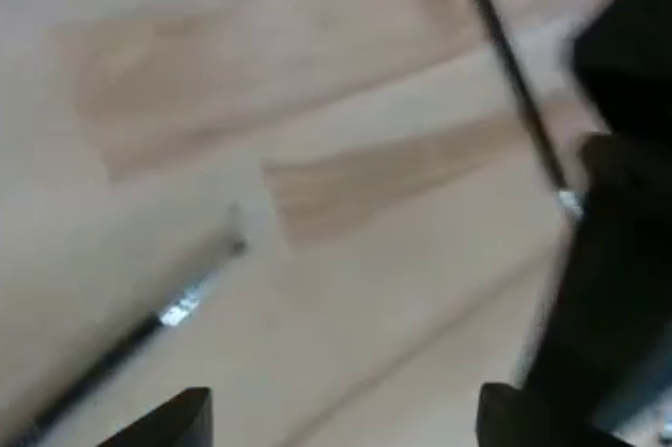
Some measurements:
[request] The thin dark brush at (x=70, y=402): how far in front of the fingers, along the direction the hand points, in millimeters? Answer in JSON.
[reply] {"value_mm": 52}
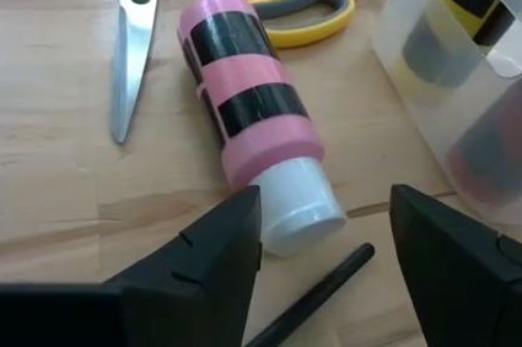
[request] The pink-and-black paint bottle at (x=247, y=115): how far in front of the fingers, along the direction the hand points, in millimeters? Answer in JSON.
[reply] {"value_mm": 24}
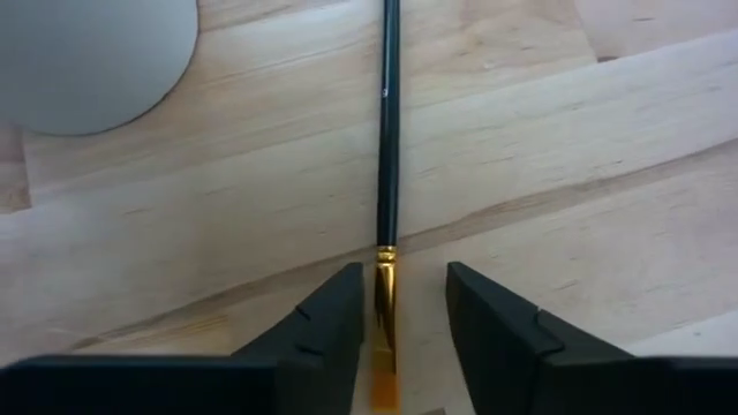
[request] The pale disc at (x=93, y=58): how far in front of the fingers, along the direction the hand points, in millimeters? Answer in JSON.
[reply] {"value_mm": 39}
